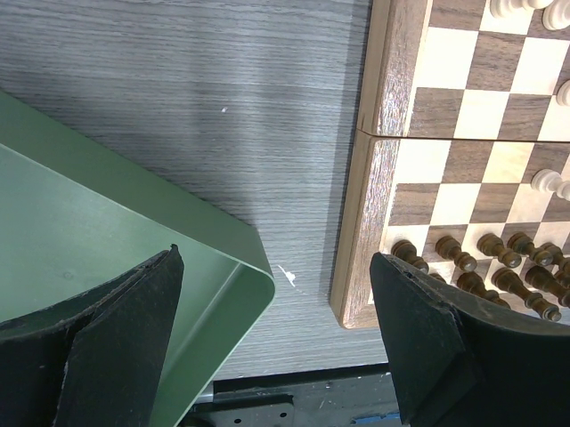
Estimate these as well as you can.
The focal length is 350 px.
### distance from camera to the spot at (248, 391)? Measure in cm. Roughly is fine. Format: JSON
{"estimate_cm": 30}

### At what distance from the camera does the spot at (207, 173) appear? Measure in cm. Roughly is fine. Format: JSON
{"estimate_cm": 21}

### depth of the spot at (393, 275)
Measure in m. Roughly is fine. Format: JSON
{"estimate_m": 0.12}

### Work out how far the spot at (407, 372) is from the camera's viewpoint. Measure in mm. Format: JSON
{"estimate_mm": 108}

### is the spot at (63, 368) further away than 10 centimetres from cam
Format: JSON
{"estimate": false}

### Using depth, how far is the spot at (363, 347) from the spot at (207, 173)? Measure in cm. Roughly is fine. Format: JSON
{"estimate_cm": 20}

